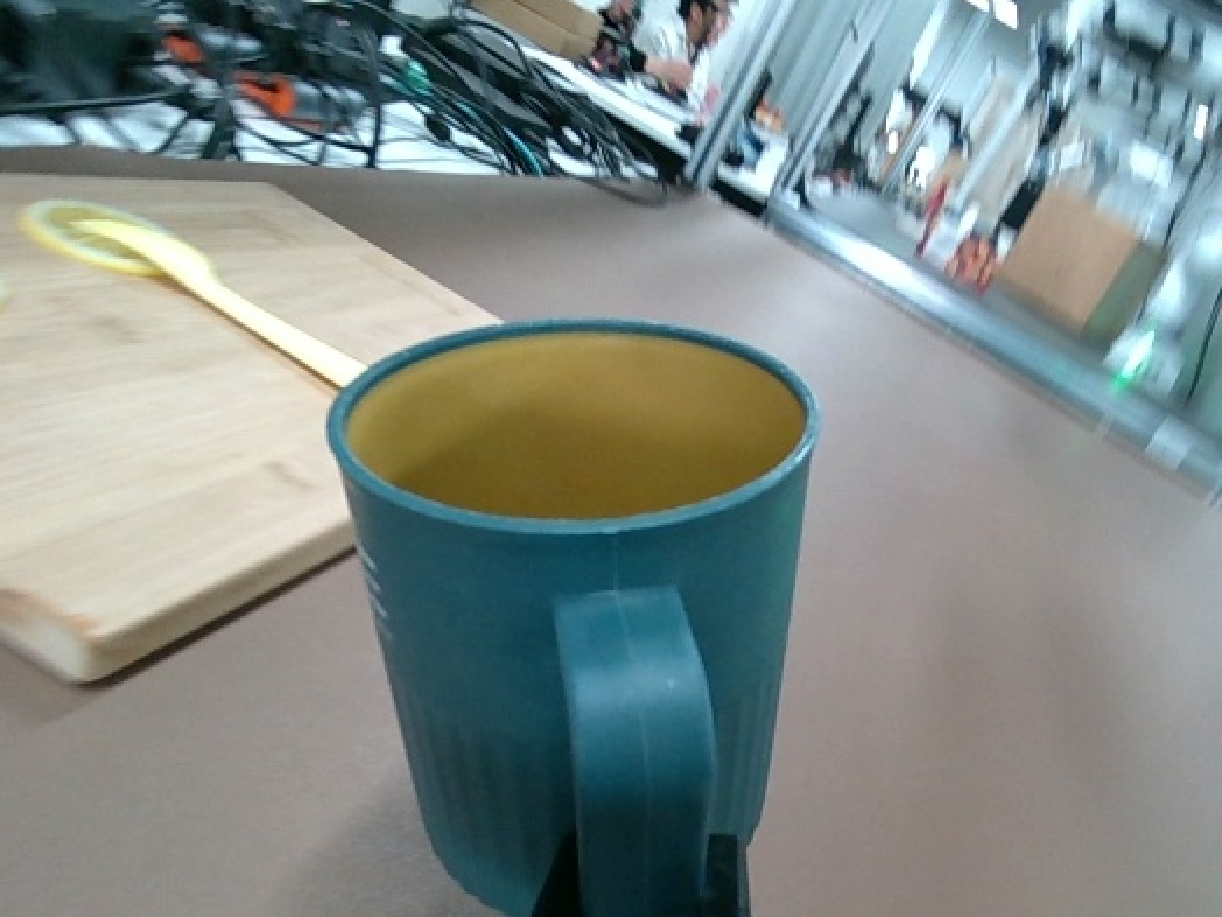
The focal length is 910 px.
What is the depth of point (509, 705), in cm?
12.7
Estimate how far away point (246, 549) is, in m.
0.263
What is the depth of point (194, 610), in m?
0.242
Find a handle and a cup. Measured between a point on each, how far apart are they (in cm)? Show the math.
Handle: at (635, 771), depth ≈ 10.8 cm
Cup: at (537, 584), depth ≈ 11.6 cm
Gap across the image ≈ 2.6 cm
Depth gap = 11.6 − 10.8 = 0.8 cm
Straight-line distance = √(gap across the image² + depth gap²) = √(2.6² + 0.8²) = 2.7 cm
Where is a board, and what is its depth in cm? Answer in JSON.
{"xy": [92, 467], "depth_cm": 26.1}
